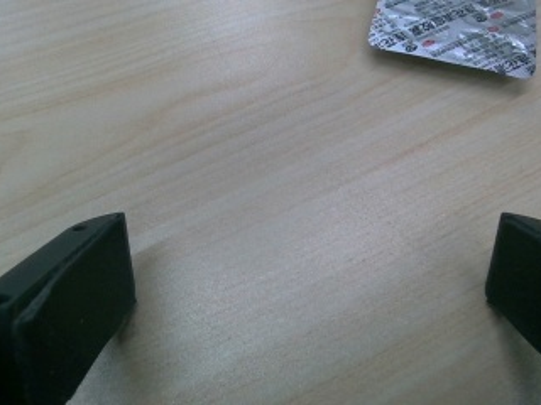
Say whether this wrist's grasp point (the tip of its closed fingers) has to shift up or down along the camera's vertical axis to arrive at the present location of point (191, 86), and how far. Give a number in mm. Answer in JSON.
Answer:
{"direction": "up", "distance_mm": 50}

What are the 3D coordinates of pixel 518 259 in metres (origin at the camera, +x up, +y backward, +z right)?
(-0.012, -0.078, 0.053)

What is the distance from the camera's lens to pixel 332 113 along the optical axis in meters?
0.129

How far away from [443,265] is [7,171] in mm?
139

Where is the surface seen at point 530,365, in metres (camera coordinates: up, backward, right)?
(-0.042, -0.093, 0.067)

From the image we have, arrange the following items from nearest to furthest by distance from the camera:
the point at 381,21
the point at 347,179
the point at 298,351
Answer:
the point at 298,351
the point at 347,179
the point at 381,21

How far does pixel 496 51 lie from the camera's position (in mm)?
131

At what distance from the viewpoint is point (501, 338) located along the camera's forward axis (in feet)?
0.315

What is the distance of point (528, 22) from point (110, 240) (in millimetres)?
161

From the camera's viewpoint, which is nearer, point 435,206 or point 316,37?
point 435,206

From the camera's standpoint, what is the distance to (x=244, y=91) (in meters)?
0.134

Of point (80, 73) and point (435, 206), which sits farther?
point (80, 73)

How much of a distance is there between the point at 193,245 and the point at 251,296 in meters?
0.023

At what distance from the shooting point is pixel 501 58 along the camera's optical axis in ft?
0.425

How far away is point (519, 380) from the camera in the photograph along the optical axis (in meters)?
0.091

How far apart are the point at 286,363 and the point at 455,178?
0.078 metres

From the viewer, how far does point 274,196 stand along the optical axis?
0.115 metres

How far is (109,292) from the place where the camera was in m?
0.076

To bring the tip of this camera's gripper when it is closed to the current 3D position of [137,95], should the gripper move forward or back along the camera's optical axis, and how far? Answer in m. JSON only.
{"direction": "forward", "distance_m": 0.020}

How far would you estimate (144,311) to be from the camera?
10.0cm

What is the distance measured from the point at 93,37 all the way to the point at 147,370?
12.8cm

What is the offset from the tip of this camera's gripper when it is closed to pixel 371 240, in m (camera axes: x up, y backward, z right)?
(-0.004, 0.005, 0.020)

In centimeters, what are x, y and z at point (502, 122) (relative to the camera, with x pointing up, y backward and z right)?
(2.8, -12.7, 8.2)

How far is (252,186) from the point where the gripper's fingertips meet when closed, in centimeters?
2.0

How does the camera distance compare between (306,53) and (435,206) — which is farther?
(306,53)

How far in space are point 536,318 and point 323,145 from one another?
7.5 cm

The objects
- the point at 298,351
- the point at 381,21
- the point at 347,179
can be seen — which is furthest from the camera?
the point at 381,21
